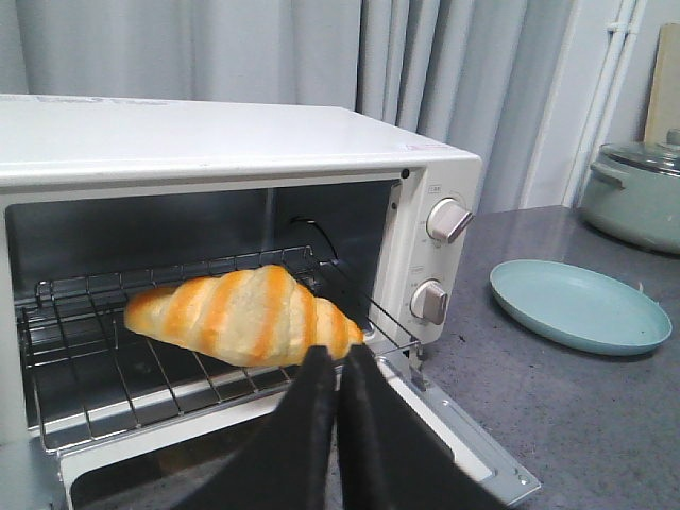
Prompt: What distance along the pointing axis separates the jaws from the bread at (249, 318)? Report lengths in cm.
Response: 18.8 cm

Prompt: How much lateral travel brings the tool tip in line with the bread at (249, 318)? Report lengths in cm.
Response: 5.4 cm left

